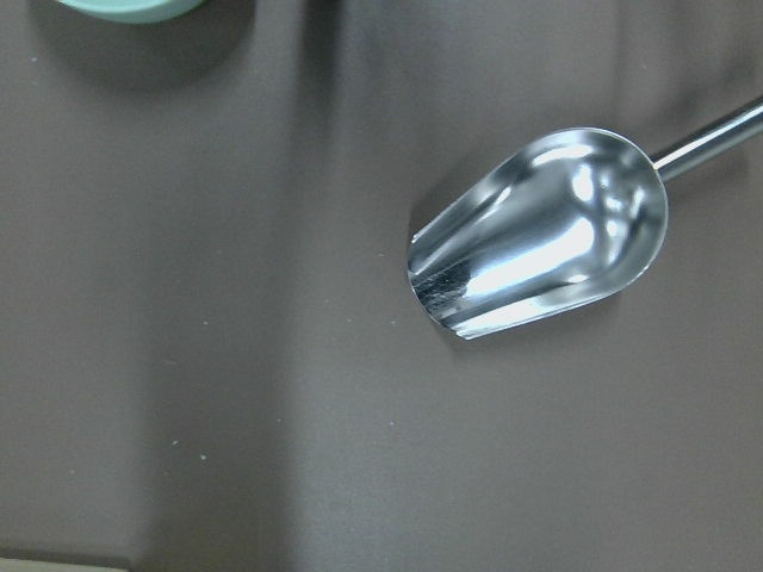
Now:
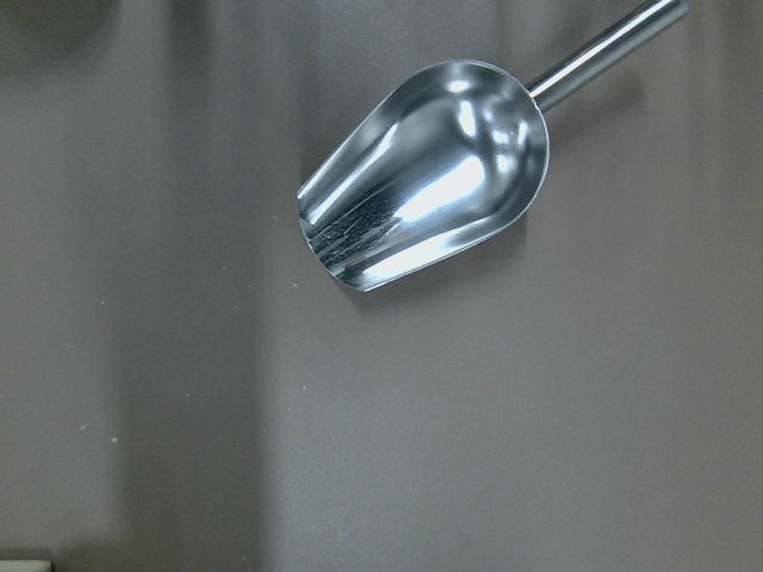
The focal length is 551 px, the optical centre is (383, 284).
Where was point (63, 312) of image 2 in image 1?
[167, 330]
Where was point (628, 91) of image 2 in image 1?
[734, 167]
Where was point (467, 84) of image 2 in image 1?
[589, 150]
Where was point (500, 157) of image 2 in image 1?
[610, 223]
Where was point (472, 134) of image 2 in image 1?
[587, 198]
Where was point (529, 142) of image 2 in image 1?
[645, 211]
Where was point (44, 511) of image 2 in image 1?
[128, 520]
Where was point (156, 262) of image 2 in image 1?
[261, 290]
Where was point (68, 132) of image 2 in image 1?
[189, 157]
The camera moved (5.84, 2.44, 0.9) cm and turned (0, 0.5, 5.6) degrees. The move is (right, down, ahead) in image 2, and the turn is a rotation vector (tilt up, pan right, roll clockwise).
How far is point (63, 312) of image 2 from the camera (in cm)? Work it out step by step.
Same point in image 1: (167, 330)
Lens distortion: small
With the camera's turn undone = (167, 330) rotated by (0, -0.5, -5.6) degrees = (167, 351)
Disparity in x = 167 − 63 = 104 px
Pixels from centre = 167 − 383 = -216 px
Depth = (focal length × move right − pixels from centre × move ahead) ÷ disparity = (551 × 5.84 − (-216) × 0.9) ÷ 104 = (3217.84 − (-194.4)) ÷ 104 = 3412.24 ÷ 104 = 32.8 cm
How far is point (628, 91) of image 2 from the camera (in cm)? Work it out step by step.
Same point in image 1: (734, 167)
Lens distortion: small
With the camera's turn undone = (734, 167) rotated by (0, -0.5, -5.6) degrees = (714, 134)
Disparity in x = 714 − 628 = 86 px
Pixels from centre = 714 − 383 = 331 px
Depth = (focal length × move right − pixels from centre × move ahead) ÷ disparity = (551 × 5.84 − 331 × 0.9) ÷ 86 = (3217.84 − 297.9) ÷ 86 = 2919.94 ÷ 86 = 34.0 cm
